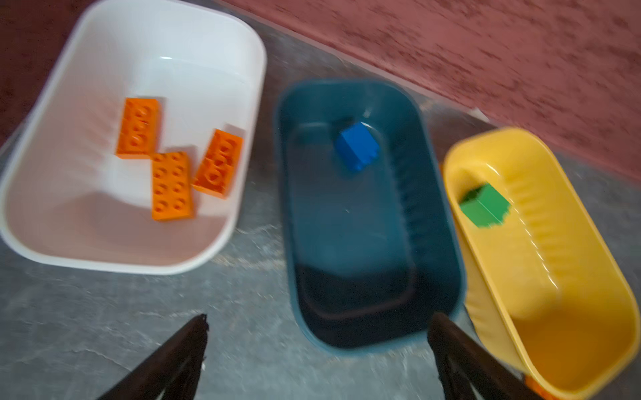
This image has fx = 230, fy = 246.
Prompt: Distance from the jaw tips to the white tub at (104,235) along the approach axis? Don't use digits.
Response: Twelve centimetres.

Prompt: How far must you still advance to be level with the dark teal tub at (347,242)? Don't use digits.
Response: Fifteen centimetres.

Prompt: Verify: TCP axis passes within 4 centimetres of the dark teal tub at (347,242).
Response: No.

